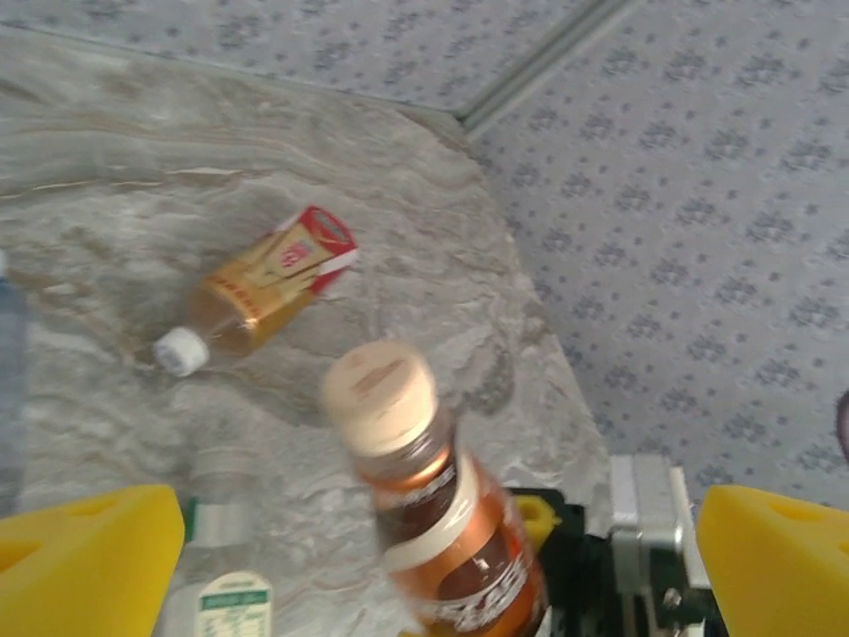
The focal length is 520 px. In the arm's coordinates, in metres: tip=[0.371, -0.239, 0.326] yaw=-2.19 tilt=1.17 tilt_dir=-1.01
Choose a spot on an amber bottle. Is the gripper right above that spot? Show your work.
Amber bottle: pixel (267, 284)
Spot straight below the gripper: (71, 606)
Gap right in the image ~ 0.044 m
Gap up in the image ~ 0.207 m
Image right, in the arm's axes = (cos(yaw), sin(yaw)) = (cos(-2.19), sin(-2.19)) = (-0.580, -0.814)
Image up, in the arm's axes = (-sin(yaw), cos(yaw)) = (0.814, -0.580)
Move = gap right * image right + gap up * image up = 0.044 * (-0.580, -0.814) + 0.207 * (0.814, -0.580) = (0.143, -0.156) m
Target = tip + move = (0.371, -0.239) + (0.143, -0.156) = (0.514, -0.395) m
Distance to move = sqrt(0.143**2 + (-0.156)**2) = 0.212 m
Lined up (within 0.02 m)? 0.212 >= 0.02, so no
